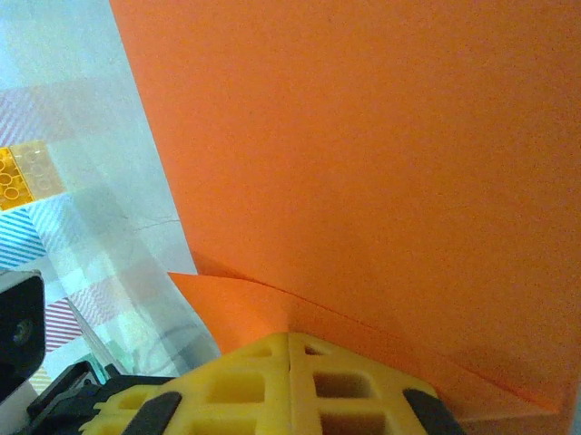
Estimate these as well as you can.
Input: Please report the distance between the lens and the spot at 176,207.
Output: 10.5 cm
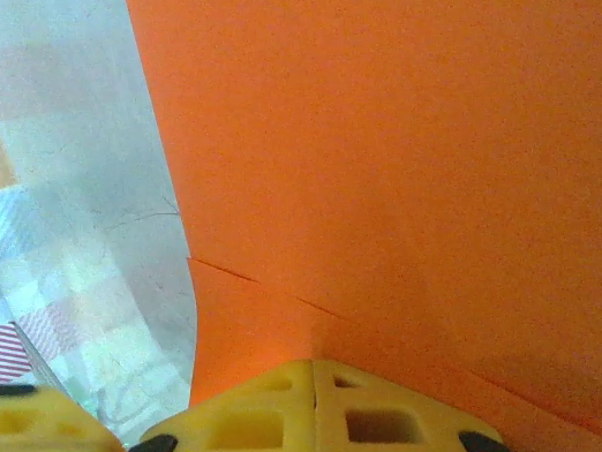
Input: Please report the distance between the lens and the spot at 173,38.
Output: 8.8 cm
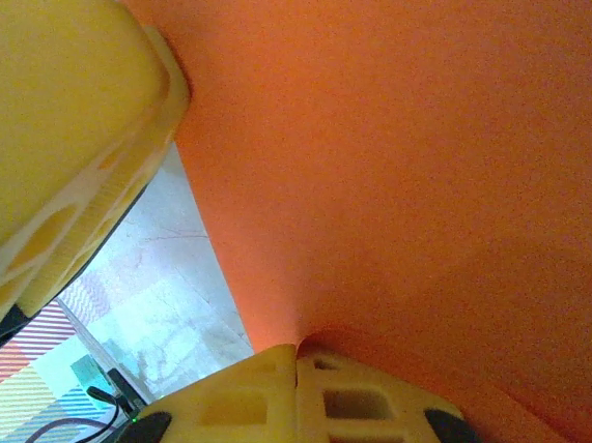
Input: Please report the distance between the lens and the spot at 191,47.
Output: 6.7 cm
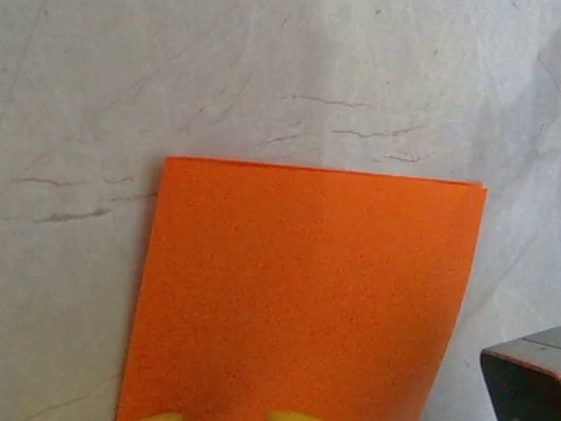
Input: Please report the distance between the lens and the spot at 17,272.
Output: 6.4 cm
